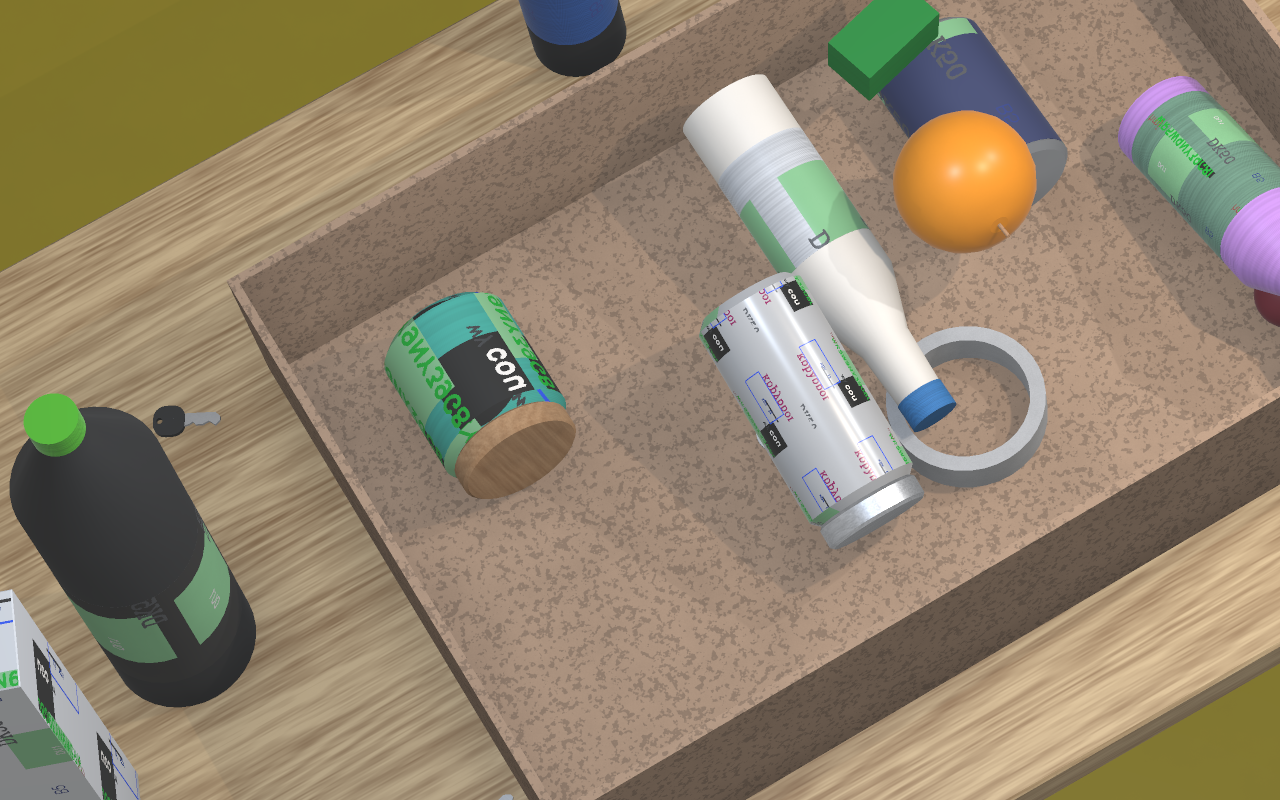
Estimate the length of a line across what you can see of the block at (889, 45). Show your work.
Real span ≈ 4.3 cm
Endpoints: (859, 13), (907, 64)
Span in the image = √((907 − 859)² + (64 − 13)²) = 70 px
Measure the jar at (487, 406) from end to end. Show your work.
Real span ≈ 12.2 cm
Endpoints: (426, 308), (534, 481)
Span in the image = √((534 − 426)² + (481 − 308)²) = 204 px
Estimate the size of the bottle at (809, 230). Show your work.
Real span ≈ 23.6 cm
Endpoints: (717, 92), (937, 421)
Span in the image = √((937 − 717)² + (421 − 92)²) = 396 px
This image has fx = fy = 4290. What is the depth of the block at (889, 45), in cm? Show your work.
Distance from the camera = focal length × real span / span in the image = 4290 × 4.3 / 70 = 263.5 cm
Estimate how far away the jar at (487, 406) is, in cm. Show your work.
Distance from the camera = focal length × real span / span in the image = 4290 × 12.2 / 204 = 256.6 cm
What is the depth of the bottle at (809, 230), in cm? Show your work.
Distance from the camera = focal length × real span / span in the image = 4290 × 23.6 / 396 = 255.7 cm
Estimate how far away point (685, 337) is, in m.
2.603
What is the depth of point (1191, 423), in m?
2.534
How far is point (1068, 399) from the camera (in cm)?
255.1
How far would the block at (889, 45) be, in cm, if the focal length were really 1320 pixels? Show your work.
Distance from the camera = focal length × real span / span in the image = 1320 × 4.3 / 70 = 81.1 cm
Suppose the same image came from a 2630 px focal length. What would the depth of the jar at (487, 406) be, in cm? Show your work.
Distance from the camera = focal length × real span / span in the image = 2630 × 12.2 / 204 = 157.3 cm
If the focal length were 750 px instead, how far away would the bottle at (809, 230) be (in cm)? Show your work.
Distance from the camera = focal length × real span / span in the image = 750 × 23.6 / 396 = 44.7 cm
